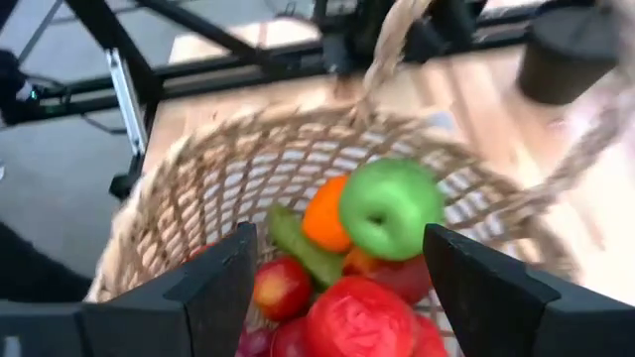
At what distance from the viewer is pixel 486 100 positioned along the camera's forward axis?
47.4 cm

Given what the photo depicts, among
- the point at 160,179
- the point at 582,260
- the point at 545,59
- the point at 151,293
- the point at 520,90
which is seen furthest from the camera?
the point at 520,90

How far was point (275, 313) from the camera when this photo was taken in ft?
0.965

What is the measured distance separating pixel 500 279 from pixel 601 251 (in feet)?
1.276

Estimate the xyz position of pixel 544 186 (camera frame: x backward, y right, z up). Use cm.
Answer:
(-17.4, 12.5, -0.4)

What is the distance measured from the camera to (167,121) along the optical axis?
0.529 meters

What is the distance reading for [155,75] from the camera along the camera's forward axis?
0.530 metres

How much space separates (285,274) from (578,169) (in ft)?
0.763

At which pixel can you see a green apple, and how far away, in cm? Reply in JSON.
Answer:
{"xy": [389, 209], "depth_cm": 22.8}

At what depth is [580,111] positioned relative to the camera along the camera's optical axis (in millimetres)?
444

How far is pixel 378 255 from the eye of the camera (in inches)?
9.62

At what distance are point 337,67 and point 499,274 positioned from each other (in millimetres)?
483

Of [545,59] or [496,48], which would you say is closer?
[545,59]

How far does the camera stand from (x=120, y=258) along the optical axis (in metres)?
0.161

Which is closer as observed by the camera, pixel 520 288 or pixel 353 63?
pixel 520 288

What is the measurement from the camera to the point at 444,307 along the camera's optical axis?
0.094 metres

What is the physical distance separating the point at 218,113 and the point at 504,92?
0.445 m

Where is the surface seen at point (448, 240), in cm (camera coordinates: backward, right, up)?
(-9.0, 3.7, -1.7)
